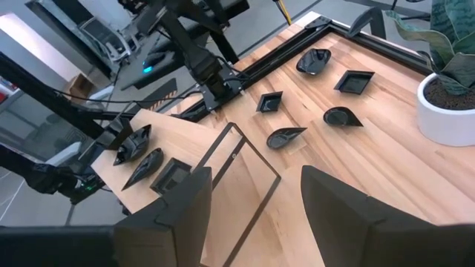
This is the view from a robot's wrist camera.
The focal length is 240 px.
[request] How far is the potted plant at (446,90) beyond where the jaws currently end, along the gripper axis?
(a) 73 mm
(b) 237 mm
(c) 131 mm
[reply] b
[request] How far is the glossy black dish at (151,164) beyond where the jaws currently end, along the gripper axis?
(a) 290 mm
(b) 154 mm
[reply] a
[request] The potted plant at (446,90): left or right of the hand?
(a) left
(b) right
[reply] b
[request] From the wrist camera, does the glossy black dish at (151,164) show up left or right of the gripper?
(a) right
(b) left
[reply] b
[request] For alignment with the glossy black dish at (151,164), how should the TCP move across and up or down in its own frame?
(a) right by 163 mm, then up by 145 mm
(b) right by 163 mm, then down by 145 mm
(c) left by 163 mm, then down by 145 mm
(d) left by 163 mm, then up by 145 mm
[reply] c
